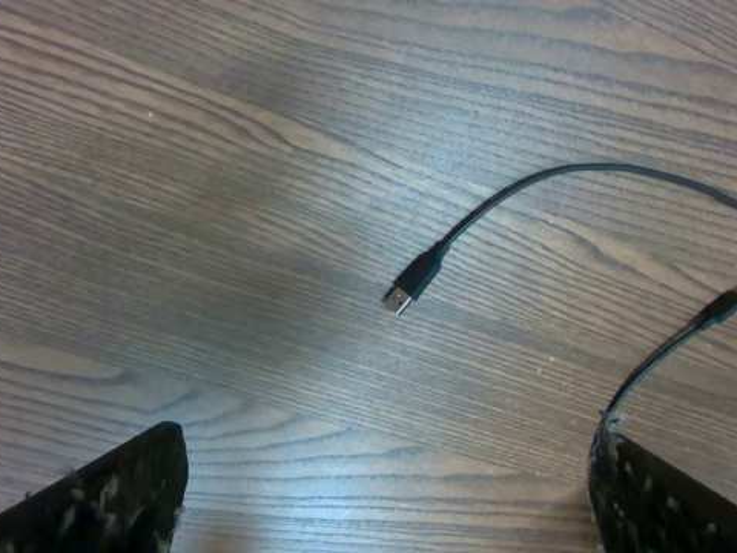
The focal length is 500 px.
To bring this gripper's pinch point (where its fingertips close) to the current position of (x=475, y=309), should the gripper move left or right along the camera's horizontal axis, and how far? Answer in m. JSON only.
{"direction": "right", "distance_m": 0.061}

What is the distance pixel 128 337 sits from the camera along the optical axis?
28.6 cm

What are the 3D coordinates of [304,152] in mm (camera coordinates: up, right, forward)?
(68, -35, 277)

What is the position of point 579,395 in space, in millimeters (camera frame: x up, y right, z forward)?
(-78, 139, 320)

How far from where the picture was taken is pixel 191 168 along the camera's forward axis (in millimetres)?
273

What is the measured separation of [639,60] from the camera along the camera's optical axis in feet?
0.935

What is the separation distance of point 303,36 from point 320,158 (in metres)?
0.064

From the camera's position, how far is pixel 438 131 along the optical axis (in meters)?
0.281

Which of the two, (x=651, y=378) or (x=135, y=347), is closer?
(x=135, y=347)

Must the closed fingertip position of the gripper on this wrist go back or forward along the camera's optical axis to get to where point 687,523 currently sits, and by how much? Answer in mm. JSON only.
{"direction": "back", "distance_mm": 31}

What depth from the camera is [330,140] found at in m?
0.277

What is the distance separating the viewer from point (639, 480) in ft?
0.250

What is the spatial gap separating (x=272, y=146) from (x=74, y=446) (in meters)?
0.206

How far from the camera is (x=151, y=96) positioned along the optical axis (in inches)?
10.43

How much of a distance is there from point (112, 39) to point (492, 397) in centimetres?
29.2

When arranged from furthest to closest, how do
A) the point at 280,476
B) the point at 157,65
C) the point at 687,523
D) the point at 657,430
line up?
the point at 657,430 > the point at 280,476 > the point at 157,65 > the point at 687,523

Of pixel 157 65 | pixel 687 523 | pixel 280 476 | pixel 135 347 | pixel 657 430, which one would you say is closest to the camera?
pixel 687 523

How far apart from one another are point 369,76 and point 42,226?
19.2cm

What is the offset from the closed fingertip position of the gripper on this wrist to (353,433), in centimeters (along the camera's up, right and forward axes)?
(-6.3, -1.3, 21.4)

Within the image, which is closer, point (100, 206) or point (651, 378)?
point (100, 206)

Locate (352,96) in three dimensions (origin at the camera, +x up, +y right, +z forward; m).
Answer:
(0.099, -0.008, 0.274)

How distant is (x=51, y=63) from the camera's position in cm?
25.8

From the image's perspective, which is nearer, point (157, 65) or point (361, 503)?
point (157, 65)

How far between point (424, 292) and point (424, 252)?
24 millimetres

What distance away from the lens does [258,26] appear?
26.4 centimetres

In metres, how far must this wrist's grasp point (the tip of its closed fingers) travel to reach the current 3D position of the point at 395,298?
0.202

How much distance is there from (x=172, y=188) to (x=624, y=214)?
0.870 feet
